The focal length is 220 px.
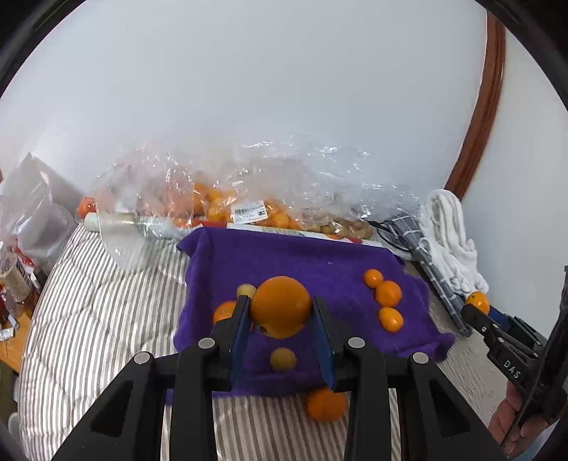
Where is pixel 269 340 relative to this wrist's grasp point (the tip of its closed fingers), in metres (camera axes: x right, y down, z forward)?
(-0.012, 0.069, 0.093)

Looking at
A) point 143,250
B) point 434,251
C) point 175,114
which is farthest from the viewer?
point 434,251

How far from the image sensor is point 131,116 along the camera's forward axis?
0.919ft

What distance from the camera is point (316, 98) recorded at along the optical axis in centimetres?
34.5

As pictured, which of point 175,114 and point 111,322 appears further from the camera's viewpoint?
point 175,114

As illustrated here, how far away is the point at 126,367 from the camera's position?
56 mm

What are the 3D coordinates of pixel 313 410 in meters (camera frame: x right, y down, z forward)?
(0.030, 0.151, 0.158)

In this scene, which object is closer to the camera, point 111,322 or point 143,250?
point 111,322

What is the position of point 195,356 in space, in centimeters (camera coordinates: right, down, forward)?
(-3.1, 4.0, 6.8)

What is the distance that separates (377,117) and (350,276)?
1.154ft

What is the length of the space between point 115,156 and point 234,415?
0.472 m

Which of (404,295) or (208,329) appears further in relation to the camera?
(404,295)

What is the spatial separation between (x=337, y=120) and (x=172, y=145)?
1.064 ft

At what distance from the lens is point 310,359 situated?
216 mm

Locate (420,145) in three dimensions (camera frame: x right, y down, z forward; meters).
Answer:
(0.370, -0.267, 0.449)

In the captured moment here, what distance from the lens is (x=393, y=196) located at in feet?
1.264

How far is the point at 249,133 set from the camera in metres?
0.362

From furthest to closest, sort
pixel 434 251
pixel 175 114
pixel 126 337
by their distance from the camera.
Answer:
1. pixel 434 251
2. pixel 175 114
3. pixel 126 337

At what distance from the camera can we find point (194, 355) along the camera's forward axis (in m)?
0.069

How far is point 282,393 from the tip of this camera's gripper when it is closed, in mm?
116

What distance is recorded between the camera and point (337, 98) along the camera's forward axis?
0.350m

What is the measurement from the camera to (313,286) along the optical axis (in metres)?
0.305

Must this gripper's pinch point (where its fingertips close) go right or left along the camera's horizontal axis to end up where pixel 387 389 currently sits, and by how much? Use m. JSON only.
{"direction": "right", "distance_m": 0.033}

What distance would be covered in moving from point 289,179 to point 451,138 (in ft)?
1.775

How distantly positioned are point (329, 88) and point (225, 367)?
1.488 ft

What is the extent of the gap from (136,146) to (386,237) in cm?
55.5

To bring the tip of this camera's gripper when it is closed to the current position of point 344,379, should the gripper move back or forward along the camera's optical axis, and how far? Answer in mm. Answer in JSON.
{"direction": "back", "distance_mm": 68}
